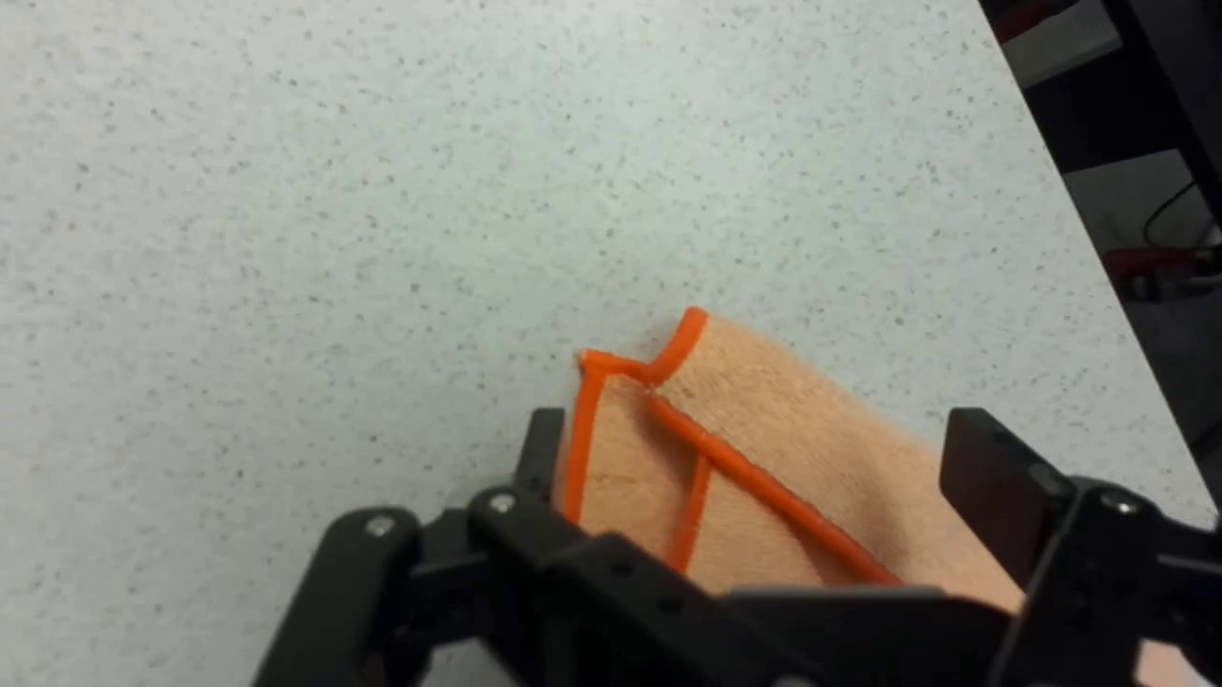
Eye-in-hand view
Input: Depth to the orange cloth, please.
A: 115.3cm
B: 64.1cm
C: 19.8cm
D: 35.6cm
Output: C
